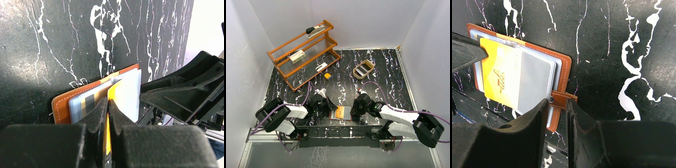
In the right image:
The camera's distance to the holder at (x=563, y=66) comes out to 14 centimeters.
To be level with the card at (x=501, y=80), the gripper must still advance 4 centimeters.
